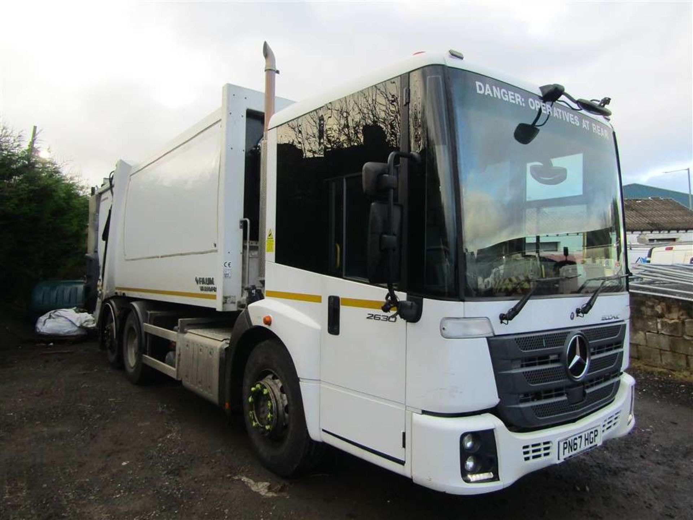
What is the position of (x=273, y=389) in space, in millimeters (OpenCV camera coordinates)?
(-549, 980, 3611)

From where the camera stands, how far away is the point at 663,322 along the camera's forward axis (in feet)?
20.7

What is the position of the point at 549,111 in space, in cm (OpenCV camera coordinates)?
(132, -96, 310)

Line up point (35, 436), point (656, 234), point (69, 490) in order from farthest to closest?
point (656, 234) > point (35, 436) > point (69, 490)

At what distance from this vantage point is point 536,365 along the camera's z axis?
270 centimetres

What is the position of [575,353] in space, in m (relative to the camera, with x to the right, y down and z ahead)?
(1.38, 0.56, 2.88)

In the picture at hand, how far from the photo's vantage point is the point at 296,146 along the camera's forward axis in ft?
11.8

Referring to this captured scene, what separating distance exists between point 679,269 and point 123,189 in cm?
989

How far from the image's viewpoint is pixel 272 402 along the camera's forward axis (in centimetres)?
359

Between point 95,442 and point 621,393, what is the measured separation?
4.55m

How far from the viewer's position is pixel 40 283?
11.2 meters

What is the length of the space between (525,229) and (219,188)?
2826mm

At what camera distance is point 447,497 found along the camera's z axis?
3.41 m

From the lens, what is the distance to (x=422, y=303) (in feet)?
8.41

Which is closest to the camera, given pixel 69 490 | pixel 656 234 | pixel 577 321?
pixel 577 321

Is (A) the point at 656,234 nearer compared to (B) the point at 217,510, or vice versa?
(B) the point at 217,510

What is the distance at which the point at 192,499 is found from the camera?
3.43 meters

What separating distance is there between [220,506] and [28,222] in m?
10.5

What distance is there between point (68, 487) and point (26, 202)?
914 centimetres

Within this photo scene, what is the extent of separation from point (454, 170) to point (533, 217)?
70 centimetres

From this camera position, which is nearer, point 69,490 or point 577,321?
point 577,321

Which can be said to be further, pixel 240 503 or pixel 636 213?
pixel 636 213

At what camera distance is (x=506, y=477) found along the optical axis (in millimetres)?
2490
